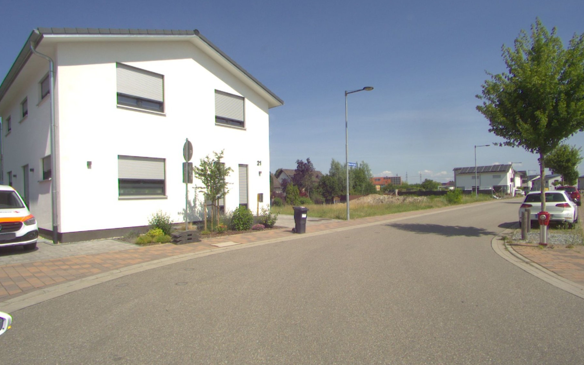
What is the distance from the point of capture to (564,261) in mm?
7011

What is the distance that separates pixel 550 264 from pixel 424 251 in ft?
8.45

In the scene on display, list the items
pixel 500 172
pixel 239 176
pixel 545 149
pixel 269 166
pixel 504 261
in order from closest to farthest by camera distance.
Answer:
pixel 504 261 → pixel 545 149 → pixel 239 176 → pixel 269 166 → pixel 500 172

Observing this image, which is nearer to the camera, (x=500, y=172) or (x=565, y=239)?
(x=565, y=239)

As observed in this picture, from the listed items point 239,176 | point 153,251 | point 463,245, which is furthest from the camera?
point 239,176

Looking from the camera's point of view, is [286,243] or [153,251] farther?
[286,243]

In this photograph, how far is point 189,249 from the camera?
27.3ft

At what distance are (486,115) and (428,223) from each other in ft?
19.4

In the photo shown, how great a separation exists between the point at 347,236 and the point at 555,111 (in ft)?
25.1

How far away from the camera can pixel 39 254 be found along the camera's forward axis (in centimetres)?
769

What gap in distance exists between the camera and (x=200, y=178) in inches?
457

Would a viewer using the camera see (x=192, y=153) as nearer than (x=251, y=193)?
Yes

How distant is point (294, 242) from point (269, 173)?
22.4 ft

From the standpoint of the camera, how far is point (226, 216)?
12.6 m

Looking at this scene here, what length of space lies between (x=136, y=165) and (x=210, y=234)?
3.57 metres

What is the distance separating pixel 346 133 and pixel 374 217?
508 centimetres

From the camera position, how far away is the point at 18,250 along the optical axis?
26.8 ft

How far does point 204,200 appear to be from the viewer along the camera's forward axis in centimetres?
1142

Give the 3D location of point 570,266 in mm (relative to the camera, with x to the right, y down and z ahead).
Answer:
(5777, 1686, 6527)

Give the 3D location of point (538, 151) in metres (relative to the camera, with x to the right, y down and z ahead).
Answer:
(7.97, -0.97, 10.28)

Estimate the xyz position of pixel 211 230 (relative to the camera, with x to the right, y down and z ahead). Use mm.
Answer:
(-3021, 1723, 11836)

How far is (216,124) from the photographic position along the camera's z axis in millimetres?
13736

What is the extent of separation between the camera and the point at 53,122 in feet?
31.4
